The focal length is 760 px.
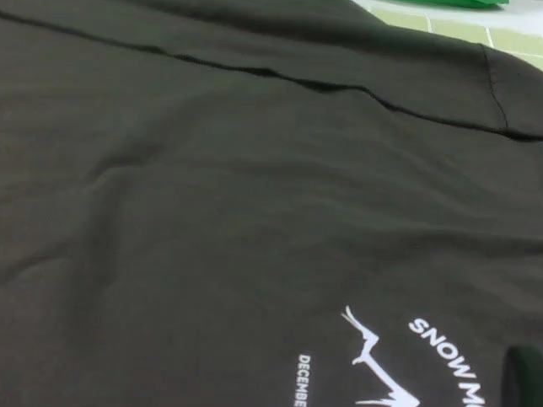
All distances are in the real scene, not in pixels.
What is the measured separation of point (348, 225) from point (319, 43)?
0.201m

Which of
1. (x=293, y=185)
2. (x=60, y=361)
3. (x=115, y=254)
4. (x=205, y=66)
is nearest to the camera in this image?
(x=60, y=361)

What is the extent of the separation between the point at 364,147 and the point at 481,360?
6.34 inches

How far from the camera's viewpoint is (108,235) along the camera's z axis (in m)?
0.349

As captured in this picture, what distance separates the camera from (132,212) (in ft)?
1.194

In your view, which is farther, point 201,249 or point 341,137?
point 341,137

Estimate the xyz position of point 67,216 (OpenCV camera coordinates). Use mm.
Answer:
(-91, 6, 356)

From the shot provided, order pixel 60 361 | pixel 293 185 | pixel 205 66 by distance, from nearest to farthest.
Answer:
1. pixel 60 361
2. pixel 293 185
3. pixel 205 66

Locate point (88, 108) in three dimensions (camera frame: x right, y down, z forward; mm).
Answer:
(-99, -52, 432)

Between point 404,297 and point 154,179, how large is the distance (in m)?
0.137

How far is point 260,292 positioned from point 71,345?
7.9cm

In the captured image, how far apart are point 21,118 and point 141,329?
0.162 metres

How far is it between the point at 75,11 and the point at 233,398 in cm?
33.1

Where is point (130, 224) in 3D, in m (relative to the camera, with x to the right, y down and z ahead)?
(-0.064, 0.010, 0.357)

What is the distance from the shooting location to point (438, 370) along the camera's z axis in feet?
1.014

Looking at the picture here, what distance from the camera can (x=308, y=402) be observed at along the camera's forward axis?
11.37 inches

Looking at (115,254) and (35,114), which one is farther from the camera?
(35,114)

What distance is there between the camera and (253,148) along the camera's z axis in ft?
1.380

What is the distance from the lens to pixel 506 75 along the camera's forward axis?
0.524 metres

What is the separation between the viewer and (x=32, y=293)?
31.5 centimetres

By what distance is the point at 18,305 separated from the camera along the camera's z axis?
1.015 ft

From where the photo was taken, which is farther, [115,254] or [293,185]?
[293,185]

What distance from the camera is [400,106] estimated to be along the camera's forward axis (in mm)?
484
